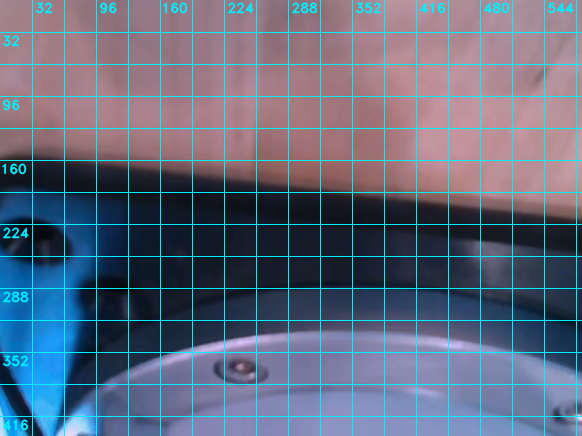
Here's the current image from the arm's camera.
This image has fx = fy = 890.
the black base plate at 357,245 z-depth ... 132 millimetres
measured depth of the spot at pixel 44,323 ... 151 millimetres
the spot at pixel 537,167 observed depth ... 126 millimetres
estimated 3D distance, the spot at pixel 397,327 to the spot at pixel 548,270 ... 24 millimetres
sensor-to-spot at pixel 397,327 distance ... 131 millimetres
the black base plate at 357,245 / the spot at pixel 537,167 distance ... 27 millimetres
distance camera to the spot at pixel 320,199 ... 131 millimetres
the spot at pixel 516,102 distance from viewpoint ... 118 millimetres
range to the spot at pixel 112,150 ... 127 millimetres
